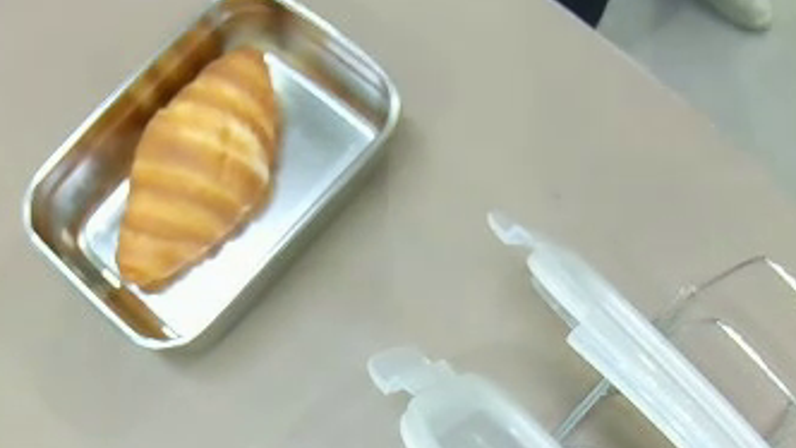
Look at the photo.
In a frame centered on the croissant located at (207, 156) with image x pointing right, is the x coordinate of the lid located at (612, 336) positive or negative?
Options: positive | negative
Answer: positive
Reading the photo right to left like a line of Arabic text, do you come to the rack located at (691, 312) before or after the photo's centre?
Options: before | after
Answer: before
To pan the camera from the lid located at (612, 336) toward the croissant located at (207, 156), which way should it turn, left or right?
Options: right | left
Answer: left
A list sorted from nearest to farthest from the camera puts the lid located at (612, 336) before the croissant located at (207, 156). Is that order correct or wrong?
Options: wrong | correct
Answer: correct
